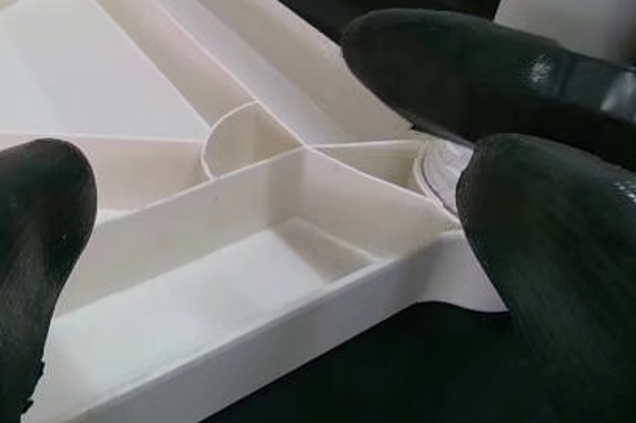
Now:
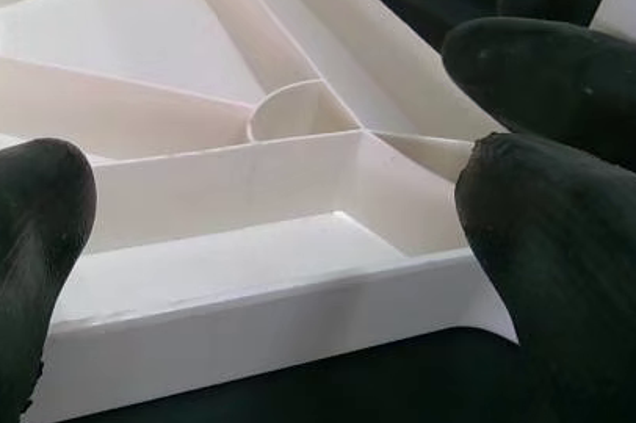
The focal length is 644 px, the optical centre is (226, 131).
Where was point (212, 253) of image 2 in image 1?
[188, 285]
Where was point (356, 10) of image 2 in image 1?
[264, 15]
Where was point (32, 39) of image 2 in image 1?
out of view
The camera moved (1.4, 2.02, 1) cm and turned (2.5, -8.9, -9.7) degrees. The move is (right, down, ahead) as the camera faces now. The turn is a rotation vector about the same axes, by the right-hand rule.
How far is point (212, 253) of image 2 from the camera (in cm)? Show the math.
In image 1: (188, 285)
Lens distortion: small
With the camera's turn undone = (188, 285) rotated by (-2.5, 8.9, 9.7) degrees = (260, 315)
Parallax in y = 315 - 253 = 62 px
Pixels from centre = 315 - 131 = 184 px
Depth = (focal length * move down - pixels from centre * move ahead) / parallax = (644 * 2.02 - 184 * 1) / 62 = (1300.88 - 184) / 62 = 1116.88 / 62 = 18.0 cm
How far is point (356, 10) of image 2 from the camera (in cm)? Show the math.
In image 1: (264, 15)
Lens distortion: small
With the camera's turn undone = (264, 15) rotated by (-2.5, 8.9, 9.7) degrees = (382, 58)
Parallax in y = 58 - 10 = 48 px
Pixels from centre = 58 - 131 = -73 px
Depth = (focal length * move down - pixels from centre * move ahead) / parallax = (644 * 2.02 - (-73) * 1) / 48 = (1300.88 - (-73)) / 48 = 1373.88 / 48 = 28.6 cm
